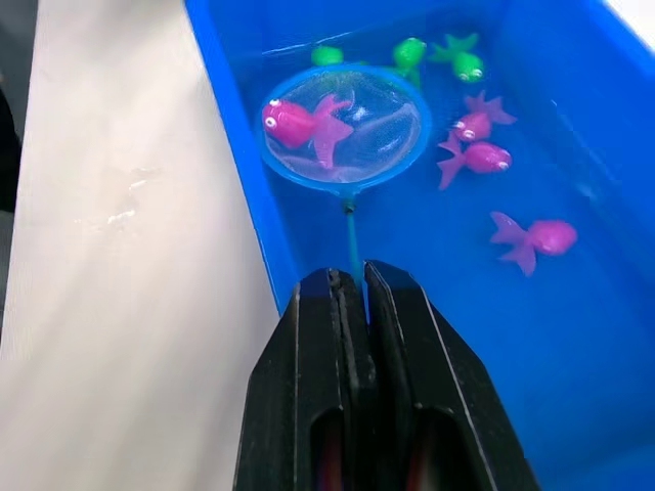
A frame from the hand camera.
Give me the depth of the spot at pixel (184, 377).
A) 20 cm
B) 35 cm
A)
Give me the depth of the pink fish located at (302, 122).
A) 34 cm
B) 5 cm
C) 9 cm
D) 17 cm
D)
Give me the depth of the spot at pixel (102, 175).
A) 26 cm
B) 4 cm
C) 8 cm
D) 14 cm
A)
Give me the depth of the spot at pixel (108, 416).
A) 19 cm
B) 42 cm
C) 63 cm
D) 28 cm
A)
